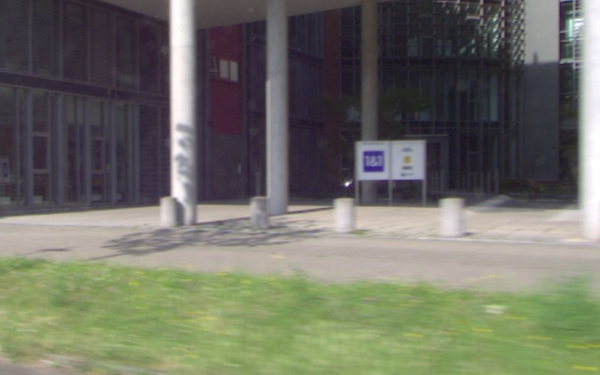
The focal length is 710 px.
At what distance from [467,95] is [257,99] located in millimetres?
14181

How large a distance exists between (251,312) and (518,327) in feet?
7.07

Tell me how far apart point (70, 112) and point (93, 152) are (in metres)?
2.02

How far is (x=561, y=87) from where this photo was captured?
44.1 meters

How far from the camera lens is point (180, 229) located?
1462cm

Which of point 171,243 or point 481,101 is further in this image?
point 481,101

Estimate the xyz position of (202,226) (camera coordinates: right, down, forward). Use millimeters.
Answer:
(-2167, 816, 15643)

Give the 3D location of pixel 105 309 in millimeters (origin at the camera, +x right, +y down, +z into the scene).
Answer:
(-1851, 1124, 6622)

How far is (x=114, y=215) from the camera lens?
20.3 metres

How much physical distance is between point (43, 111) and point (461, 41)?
86.2 ft

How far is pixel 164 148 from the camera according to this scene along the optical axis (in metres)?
27.8

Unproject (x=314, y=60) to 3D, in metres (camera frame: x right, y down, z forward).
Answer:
(0.74, -6.82, 40.51)

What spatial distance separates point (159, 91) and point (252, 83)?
7.43m

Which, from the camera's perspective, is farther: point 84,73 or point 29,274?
point 84,73

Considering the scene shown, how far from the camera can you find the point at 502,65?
43.6 metres

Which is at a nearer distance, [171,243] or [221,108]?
[171,243]

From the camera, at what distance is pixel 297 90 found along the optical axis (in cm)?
3846

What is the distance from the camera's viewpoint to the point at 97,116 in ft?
86.4

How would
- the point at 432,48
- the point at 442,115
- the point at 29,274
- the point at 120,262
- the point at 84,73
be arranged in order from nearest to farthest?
the point at 29,274, the point at 120,262, the point at 84,73, the point at 432,48, the point at 442,115

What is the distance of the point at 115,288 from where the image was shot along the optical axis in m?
7.37

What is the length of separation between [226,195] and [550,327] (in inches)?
1067

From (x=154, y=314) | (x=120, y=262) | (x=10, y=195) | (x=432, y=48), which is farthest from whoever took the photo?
(x=432, y=48)

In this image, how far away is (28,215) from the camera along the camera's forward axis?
19887 millimetres
